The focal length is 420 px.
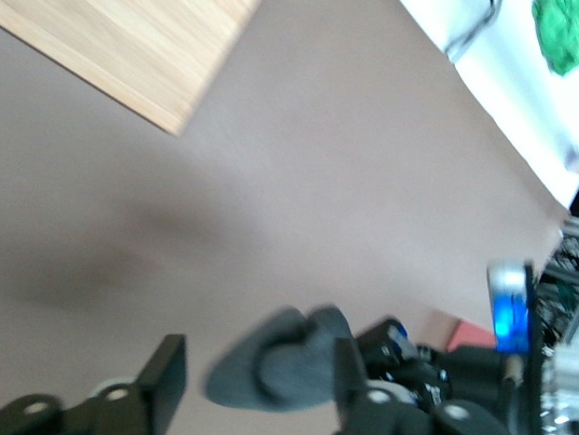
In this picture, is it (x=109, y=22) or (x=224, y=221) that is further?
(x=224, y=221)

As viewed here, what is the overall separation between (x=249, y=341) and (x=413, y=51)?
1.911 feet

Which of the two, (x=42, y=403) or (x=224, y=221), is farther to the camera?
(x=224, y=221)

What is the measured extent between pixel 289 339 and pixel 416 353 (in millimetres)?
88

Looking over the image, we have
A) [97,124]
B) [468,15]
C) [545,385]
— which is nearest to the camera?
[545,385]

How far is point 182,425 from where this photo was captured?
609 mm

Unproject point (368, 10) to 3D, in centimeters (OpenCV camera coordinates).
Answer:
(11.6, -30.4, 60.9)

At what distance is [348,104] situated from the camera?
2.083ft

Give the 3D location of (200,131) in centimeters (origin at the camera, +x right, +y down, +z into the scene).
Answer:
(-11.1, -10.7, 51.5)

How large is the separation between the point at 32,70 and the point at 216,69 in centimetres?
19.5

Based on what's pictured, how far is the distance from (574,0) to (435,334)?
0.773 metres

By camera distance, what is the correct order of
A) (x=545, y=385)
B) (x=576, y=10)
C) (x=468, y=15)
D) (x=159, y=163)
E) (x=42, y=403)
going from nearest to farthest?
(x=42, y=403), (x=545, y=385), (x=159, y=163), (x=468, y=15), (x=576, y=10)

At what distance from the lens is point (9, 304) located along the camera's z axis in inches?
17.65

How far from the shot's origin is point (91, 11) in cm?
40.9

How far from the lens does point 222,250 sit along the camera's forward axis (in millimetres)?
578

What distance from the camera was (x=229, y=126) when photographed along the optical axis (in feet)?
1.756

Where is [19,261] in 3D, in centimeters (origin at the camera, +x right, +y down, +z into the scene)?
(-29.0, 4.8, 44.3)

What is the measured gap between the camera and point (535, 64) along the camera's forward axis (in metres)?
0.892

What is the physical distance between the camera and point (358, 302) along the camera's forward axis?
771mm

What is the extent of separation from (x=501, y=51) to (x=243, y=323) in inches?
28.02

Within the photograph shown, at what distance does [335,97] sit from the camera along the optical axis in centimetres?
61.7

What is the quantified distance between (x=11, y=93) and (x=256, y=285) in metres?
0.387

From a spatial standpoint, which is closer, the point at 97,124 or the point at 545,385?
the point at 545,385
